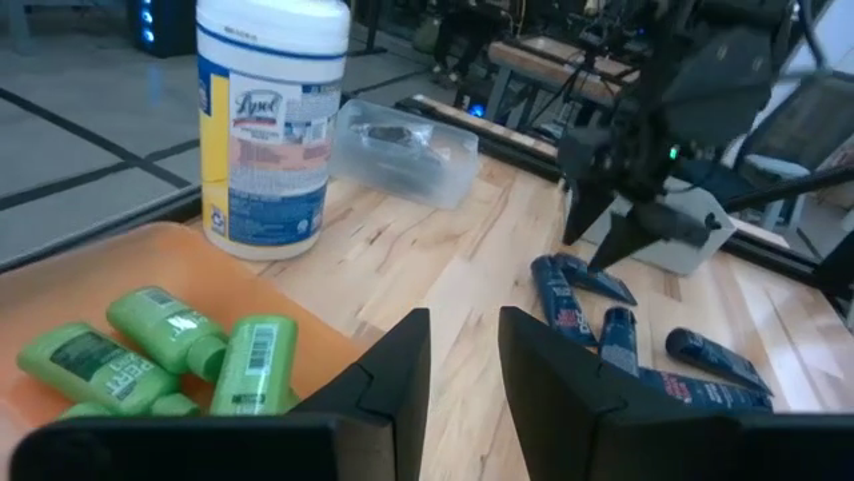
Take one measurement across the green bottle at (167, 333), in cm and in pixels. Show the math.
Physical span: about 3.7 cm
Endpoints: (152, 358), (186, 305)
Span in pixels = sqrt((186 - 152)^2 + (358 - 305)^2) = 63 px
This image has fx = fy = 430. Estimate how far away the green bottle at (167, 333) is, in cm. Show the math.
Distance = focal length * physical span / span in pixels = 430 * 3.7 / 63 = 25.3 cm
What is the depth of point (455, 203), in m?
0.55
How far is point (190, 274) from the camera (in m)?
0.30
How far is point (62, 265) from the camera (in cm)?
25.1
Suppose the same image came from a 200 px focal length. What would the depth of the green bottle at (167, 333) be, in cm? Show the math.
Distance = focal length * physical span / span in pixels = 200 * 3.7 / 63 = 11.7 cm
